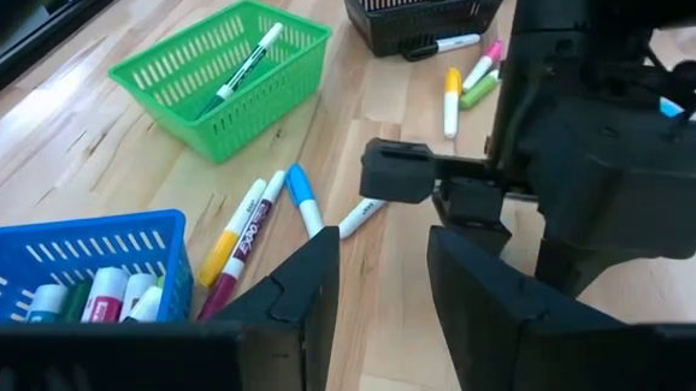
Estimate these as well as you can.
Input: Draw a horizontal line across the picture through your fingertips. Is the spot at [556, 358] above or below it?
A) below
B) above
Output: A
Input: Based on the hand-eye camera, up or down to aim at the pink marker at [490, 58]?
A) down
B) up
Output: B
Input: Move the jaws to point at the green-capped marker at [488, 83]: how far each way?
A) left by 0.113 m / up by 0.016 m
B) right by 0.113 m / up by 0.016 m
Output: B
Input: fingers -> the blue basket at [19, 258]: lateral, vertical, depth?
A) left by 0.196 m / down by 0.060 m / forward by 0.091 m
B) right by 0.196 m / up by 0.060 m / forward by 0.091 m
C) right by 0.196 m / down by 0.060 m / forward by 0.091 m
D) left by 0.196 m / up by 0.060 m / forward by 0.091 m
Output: A
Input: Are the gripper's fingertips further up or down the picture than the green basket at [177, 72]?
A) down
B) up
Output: A
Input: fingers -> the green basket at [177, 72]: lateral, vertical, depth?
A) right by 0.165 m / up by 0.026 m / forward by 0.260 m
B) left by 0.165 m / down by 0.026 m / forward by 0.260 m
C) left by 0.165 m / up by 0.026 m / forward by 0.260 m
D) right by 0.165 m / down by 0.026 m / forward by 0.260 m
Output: C
